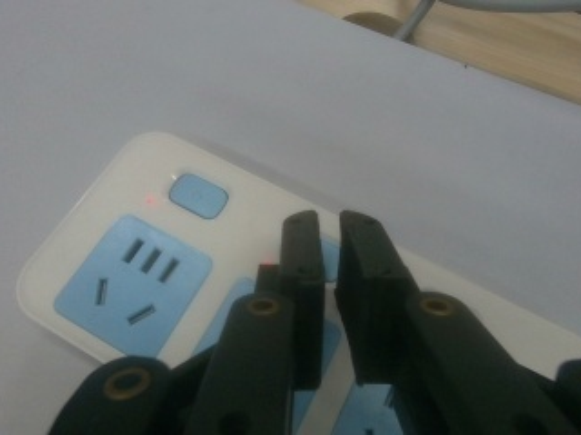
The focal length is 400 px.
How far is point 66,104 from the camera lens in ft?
0.573

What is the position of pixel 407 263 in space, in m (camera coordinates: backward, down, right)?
(-0.121, 0.014, 0.036)

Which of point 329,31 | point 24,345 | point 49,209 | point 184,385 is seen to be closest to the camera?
point 184,385

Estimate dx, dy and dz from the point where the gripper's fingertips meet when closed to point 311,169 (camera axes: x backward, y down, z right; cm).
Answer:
(-5.6, -2.7, -0.1)

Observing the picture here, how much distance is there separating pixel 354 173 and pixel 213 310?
0.288ft

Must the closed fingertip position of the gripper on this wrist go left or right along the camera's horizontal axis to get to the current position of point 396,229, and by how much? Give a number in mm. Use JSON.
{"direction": "right", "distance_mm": 33}

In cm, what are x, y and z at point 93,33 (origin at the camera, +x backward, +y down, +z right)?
(-19.2, -9.0, -9.6)

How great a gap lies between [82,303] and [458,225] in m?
0.139

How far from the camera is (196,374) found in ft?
0.205

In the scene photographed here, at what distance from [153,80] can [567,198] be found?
0.192m

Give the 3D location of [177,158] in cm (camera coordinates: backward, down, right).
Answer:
(-13.2, -2.0, -3.8)

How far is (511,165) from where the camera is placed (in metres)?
0.174

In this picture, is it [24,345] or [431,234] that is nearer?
[24,345]

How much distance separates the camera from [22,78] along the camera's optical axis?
7.04 inches

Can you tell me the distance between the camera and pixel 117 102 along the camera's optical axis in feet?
0.579

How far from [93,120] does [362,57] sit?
129 millimetres

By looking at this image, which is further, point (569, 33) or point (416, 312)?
point (569, 33)

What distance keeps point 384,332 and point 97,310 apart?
81 mm

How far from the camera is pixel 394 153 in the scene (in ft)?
0.570

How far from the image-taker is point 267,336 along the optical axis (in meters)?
0.062

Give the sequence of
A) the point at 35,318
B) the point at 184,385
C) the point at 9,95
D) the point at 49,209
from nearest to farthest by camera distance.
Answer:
the point at 184,385 < the point at 35,318 < the point at 49,209 < the point at 9,95

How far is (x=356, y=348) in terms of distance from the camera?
8.0 centimetres

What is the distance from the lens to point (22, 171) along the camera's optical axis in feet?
0.527

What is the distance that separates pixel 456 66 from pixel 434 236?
0.094m

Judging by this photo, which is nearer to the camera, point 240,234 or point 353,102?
point 240,234

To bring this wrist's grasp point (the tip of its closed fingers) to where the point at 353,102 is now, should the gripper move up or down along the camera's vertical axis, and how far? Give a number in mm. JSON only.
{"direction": "up", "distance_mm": 60}

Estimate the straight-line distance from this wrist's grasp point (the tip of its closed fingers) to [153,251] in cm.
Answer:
5.1
